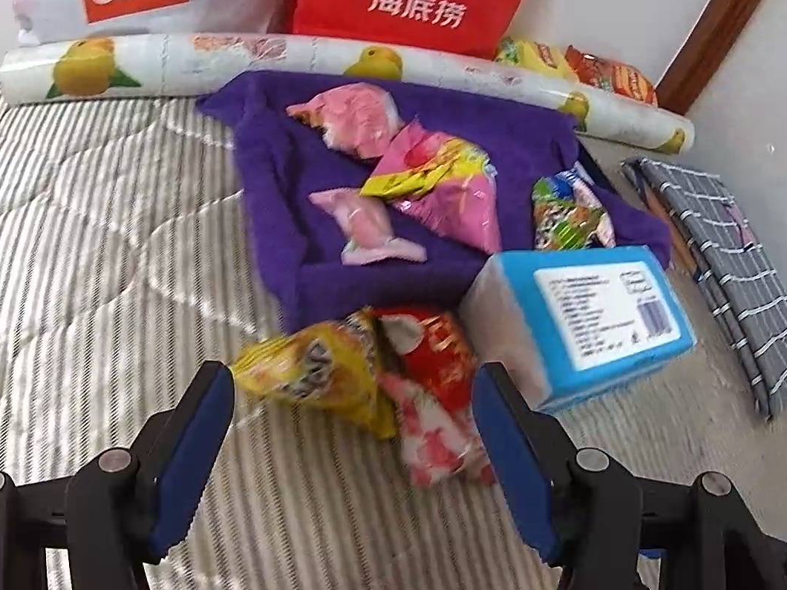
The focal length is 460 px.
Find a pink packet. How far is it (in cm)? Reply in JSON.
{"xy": [358, 120], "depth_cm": 31.0}
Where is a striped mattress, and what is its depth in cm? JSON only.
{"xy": [82, 268], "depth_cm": 24.3}
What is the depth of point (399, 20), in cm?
40.3
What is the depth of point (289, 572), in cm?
17.2
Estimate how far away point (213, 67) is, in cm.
33.4
